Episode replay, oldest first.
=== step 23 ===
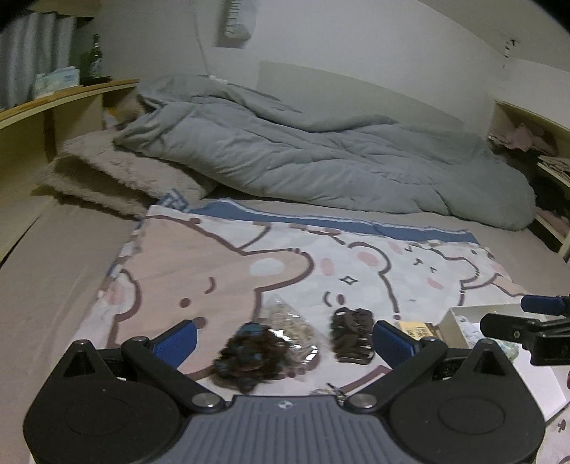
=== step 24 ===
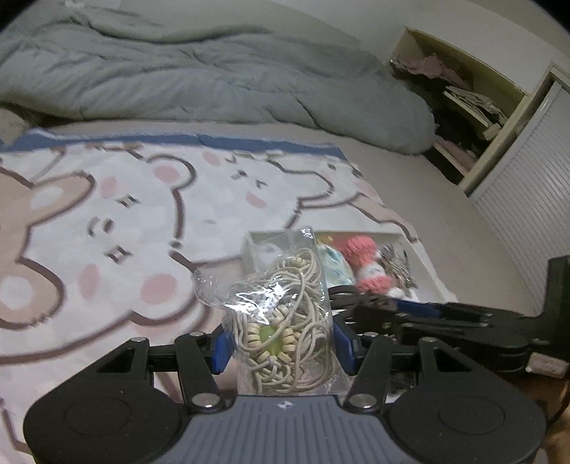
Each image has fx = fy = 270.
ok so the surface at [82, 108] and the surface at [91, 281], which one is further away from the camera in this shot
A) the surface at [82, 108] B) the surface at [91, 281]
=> A)
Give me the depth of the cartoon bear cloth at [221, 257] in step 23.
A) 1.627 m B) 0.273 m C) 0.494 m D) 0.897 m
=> C)
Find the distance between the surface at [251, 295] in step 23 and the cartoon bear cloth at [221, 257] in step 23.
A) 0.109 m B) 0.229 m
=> A)
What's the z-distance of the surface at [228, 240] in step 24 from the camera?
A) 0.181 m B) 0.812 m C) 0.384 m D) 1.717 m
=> C)
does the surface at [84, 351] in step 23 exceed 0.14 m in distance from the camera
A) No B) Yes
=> A)
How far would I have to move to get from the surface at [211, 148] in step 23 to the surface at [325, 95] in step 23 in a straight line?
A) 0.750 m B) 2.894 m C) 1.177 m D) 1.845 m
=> A)
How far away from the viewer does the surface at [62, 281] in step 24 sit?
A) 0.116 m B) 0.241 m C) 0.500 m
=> B)
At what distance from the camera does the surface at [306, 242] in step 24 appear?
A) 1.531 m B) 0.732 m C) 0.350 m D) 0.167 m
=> D)
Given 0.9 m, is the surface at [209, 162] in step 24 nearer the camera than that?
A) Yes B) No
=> A)
